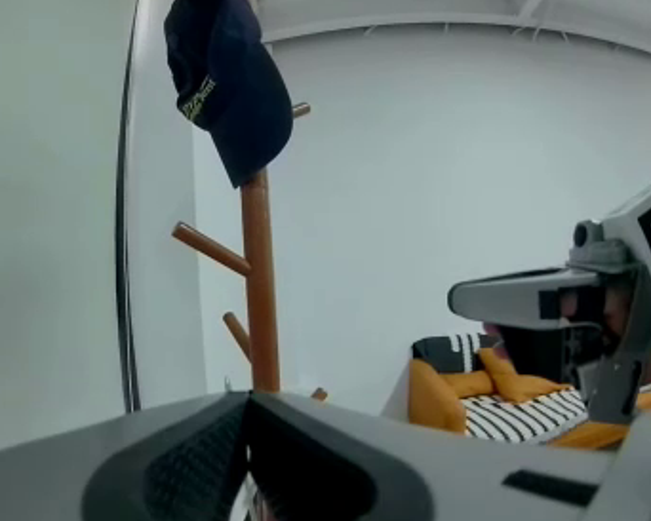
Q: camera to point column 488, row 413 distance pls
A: 122 centimetres
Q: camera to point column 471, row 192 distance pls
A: 168 centimetres
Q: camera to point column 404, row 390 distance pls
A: 169 centimetres
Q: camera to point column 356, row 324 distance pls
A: 170 centimetres
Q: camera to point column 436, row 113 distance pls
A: 166 centimetres
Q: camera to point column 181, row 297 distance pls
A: 71 centimetres
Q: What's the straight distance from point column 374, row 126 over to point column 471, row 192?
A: 69 centimetres
